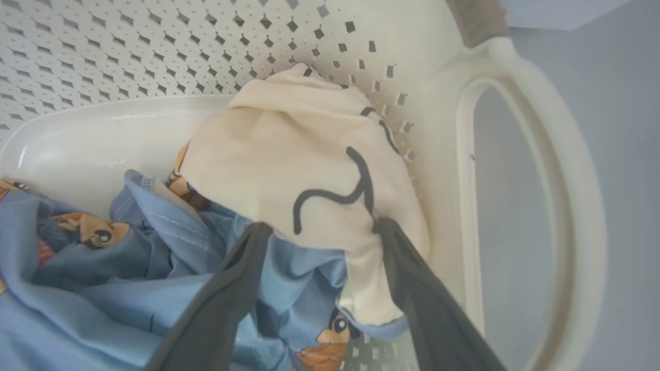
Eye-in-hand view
The range from the camera to the spot at pixel 21,63 is 0.123 m.
Measured from the camera, the spot at pixel 86,157 is 0.166 m away.
Depth-wise, of the spot at pixel 225,72 and the spot at pixel 146,248, the nearer is the spot at pixel 146,248.
Straight-line distance, the spot at pixel 86,157 to the spot at pixel 146,248: 0.090 m.
From the spot at pixel 128,201 to the spot at pixel 21,63 it is 0.080 m.
